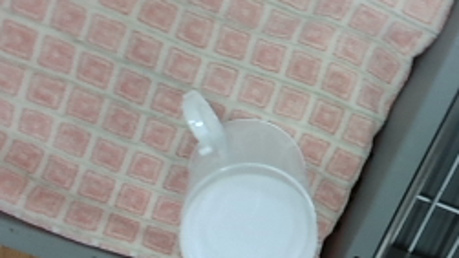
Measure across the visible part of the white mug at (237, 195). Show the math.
True size: about 5.9 cm
Edge pixels: (186, 194), (309, 198)
Size in pixels = sqrt((309 - 186)^2 + (198 - 194)^2) = 123 px
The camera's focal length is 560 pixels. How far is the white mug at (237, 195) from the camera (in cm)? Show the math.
Depth = focal length * true size / size in pixels = 560 * 5.9 / 123 = 26.9 cm
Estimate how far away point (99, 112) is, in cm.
32.6
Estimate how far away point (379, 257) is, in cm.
33.8
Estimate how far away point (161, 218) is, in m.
0.345
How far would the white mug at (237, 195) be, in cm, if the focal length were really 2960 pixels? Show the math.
Depth = focal length * true size / size in pixels = 2960 * 5.9 / 123 = 142.0 cm
